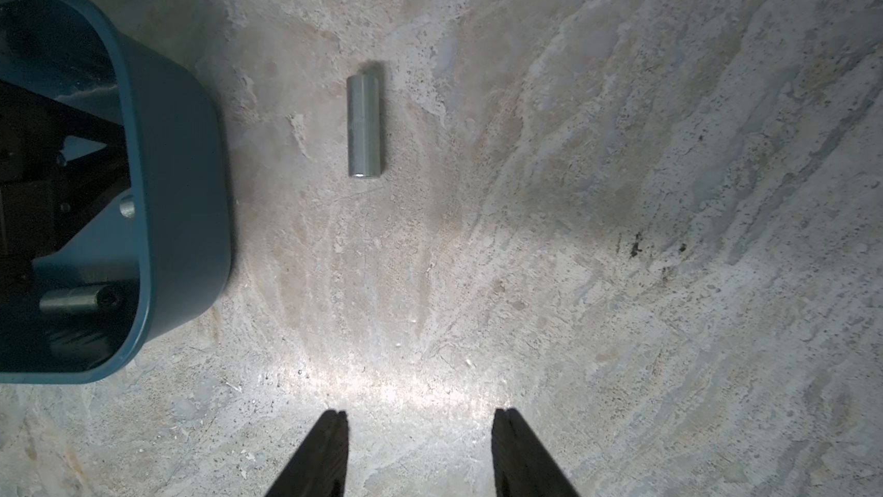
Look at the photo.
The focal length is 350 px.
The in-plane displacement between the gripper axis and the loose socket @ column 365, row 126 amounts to 25 mm to the left and 54 mm up.
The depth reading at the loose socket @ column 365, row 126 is 172 mm.
